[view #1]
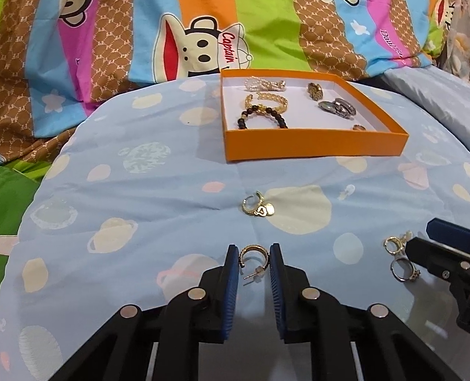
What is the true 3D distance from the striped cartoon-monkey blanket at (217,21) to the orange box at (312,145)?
16.0 inches

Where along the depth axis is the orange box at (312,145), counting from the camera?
7.9 inches

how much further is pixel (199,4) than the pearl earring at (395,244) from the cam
9.0 inches

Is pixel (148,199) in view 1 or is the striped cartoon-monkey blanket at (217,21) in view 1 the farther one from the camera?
the striped cartoon-monkey blanket at (217,21) in view 1

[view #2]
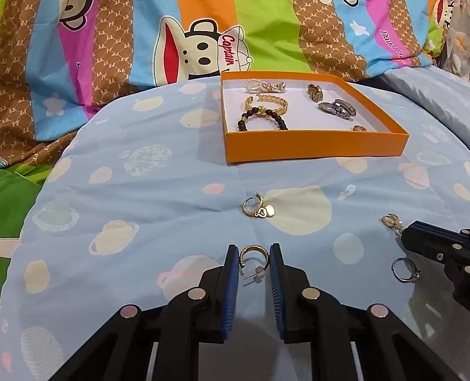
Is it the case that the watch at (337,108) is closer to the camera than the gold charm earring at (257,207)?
no

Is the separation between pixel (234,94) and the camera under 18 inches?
yes

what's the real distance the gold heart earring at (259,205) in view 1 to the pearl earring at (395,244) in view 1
4.4 inches

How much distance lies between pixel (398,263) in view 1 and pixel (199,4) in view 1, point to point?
22.2 inches

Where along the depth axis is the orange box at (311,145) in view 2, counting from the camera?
7.8 inches

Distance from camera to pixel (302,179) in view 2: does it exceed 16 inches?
no

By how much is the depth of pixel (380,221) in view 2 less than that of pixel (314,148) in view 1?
1.9 inches

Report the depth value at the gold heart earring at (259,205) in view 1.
6.6 inches

